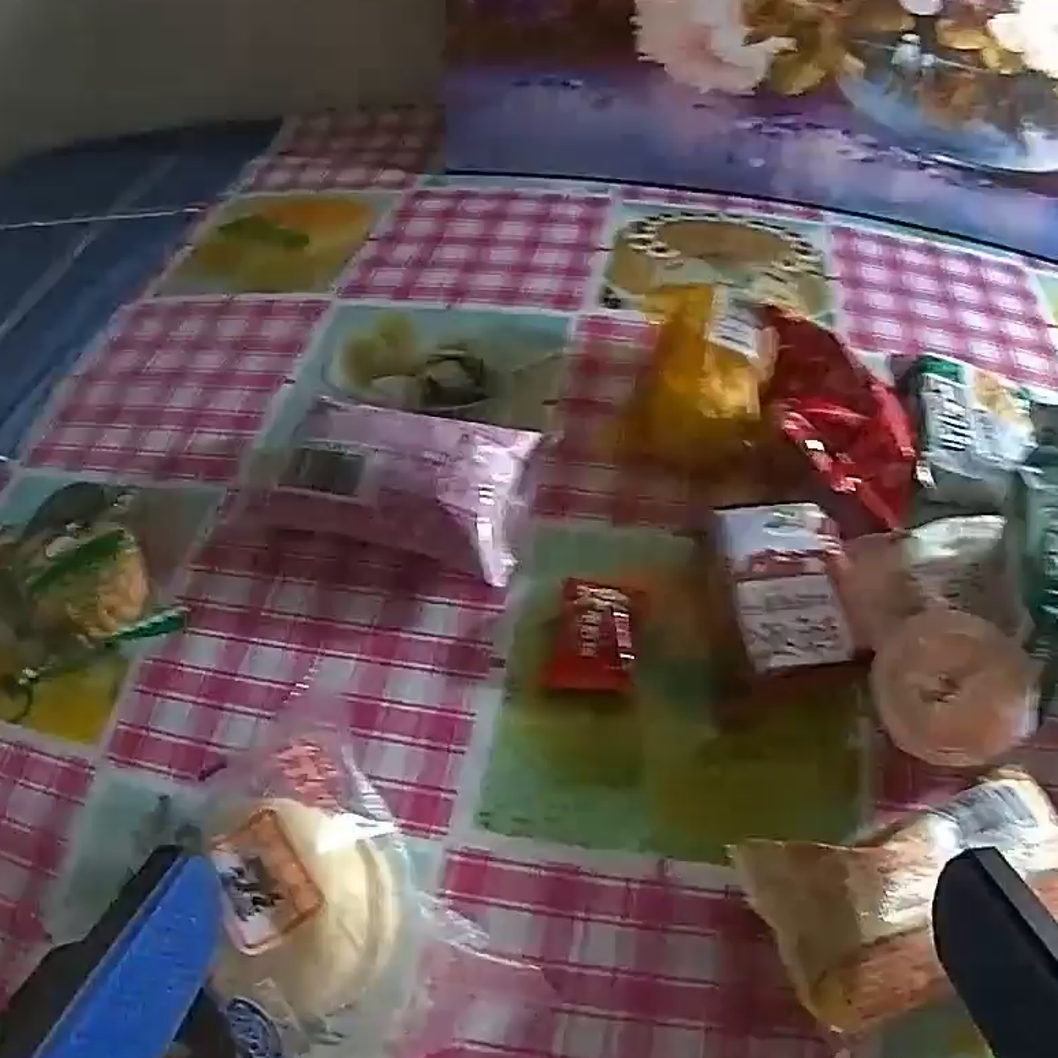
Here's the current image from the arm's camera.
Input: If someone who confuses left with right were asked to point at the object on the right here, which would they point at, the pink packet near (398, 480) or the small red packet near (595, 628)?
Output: the pink packet
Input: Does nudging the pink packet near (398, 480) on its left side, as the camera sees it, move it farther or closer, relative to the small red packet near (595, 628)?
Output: closer
